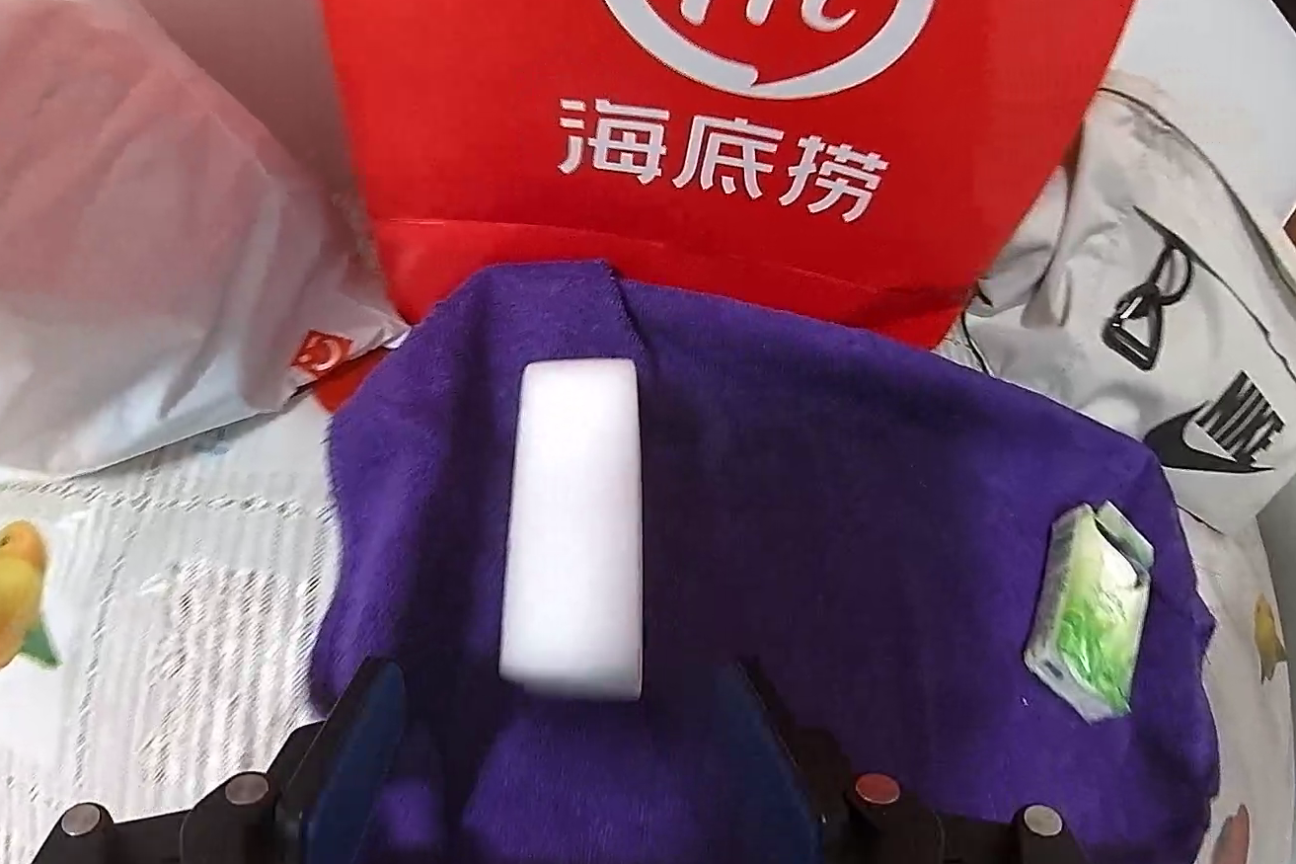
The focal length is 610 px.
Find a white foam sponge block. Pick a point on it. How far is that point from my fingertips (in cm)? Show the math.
Where the fingertips would meet: pixel (559, 670), depth ~ 13.1 cm
White foam sponge block: pixel (573, 542), depth ~ 13.3 cm
Ahead = object depth - fingertip depth = 13.3 - 13.1 = 0.2 cm
Right of the fingertips ~ 0.3 cm
Down from the fingertips ~ -2.8 cm
Distance = sqrt(ahead**2 + right**2 + down**2) = sqrt(0.2**2 + 0.3**2 + (-2.8)**2) = 2.8 cm
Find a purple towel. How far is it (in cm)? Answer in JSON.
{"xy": [854, 502], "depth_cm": 20.2}
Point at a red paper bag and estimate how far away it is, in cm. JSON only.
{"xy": [799, 70], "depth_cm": 11.7}
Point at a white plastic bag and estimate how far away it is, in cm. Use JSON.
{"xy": [69, 297], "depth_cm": 11.2}
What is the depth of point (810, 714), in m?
0.170
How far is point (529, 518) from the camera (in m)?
0.138
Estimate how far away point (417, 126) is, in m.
0.148
